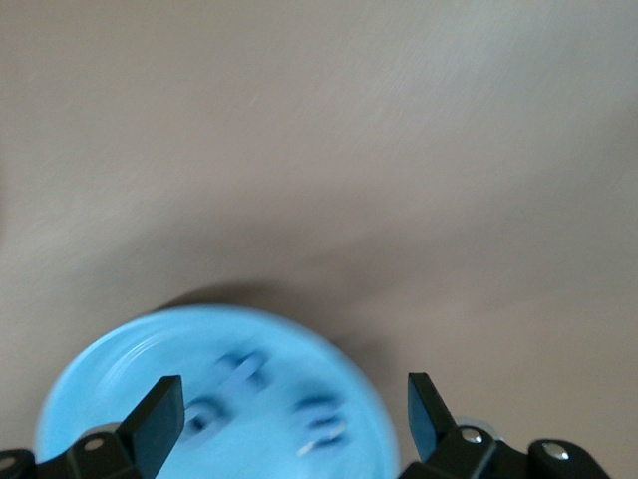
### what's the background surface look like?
It's a plain, smooth greyish-beige surface with soft shadows on it.

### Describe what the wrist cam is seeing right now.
A round, light blue object with a raised rim sits at the bottom of the frame, with a few darker blue shapes on it that are too blurry to identify. Two black gripper fingers with metal screws come in from the bottom edge. The rest of the view is a plain greyish-beige surface with soft shadows.

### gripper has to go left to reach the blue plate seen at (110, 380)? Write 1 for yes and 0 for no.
1

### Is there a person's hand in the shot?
No, there's no hand in view.

